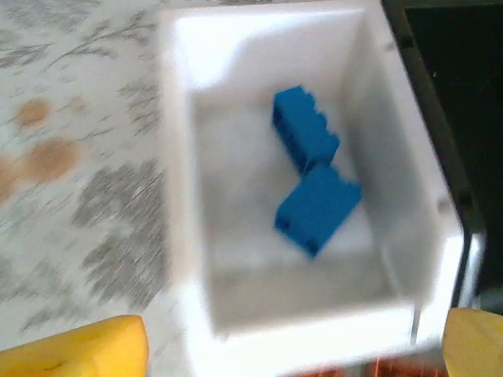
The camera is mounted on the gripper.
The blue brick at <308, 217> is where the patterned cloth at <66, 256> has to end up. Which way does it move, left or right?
Right
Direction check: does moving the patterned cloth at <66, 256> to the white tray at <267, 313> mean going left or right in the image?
Right
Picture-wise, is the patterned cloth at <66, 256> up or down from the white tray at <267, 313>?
Up
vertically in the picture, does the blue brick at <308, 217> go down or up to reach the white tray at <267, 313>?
Down
